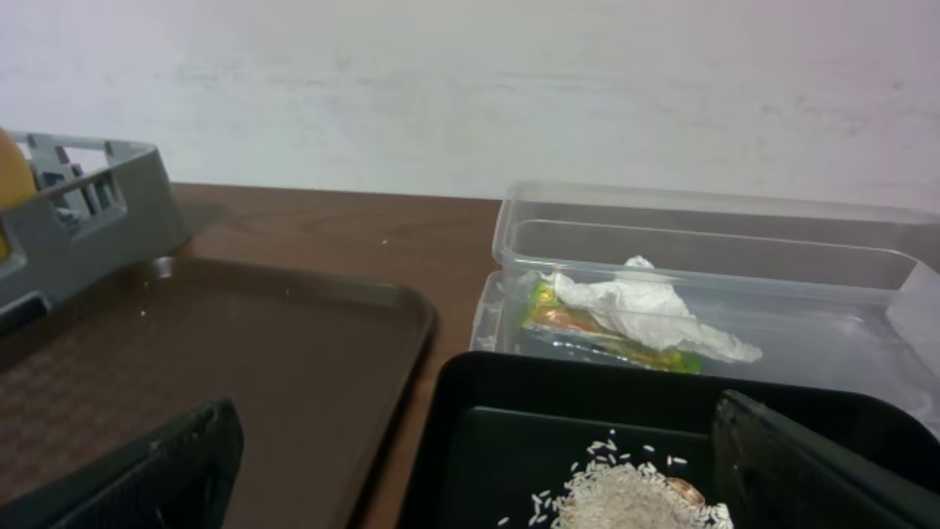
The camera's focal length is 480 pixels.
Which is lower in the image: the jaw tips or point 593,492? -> point 593,492
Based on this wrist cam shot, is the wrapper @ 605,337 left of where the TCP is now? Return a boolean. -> false
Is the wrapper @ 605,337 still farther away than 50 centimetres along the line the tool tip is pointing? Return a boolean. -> false
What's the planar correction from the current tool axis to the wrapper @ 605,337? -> 9.8 centimetres right; 11.7 centimetres down
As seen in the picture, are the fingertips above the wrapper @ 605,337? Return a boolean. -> false
